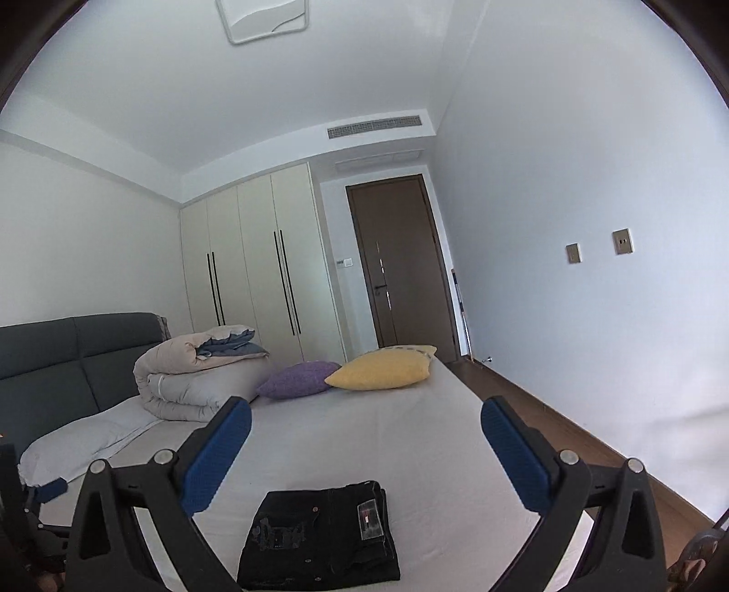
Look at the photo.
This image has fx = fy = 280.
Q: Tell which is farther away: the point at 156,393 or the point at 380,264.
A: The point at 380,264
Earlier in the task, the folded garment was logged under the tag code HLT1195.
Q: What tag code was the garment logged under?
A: HLT1195
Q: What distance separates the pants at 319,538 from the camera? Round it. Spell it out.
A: Thirty-seven centimetres
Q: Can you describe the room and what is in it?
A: It is a bedroom with pale walls, a tall cream wardrobe with long dark handles, and a closed brown door at the far end. A bed with a white sheet fills much of the view, holding a folded dark garment, rolled-up bedding and purple and yellow pillows. Dark jaws with blue pads reach in from the bottom of the picture.
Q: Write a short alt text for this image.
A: A wide-angle view of a bedroom from a robot's camera, with black grippers with blue pads reaching over a white bed.
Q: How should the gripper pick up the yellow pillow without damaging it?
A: Close the jaws gently on a soft edge or corner and lift slowly, so the fabric isn't pulled or torn.
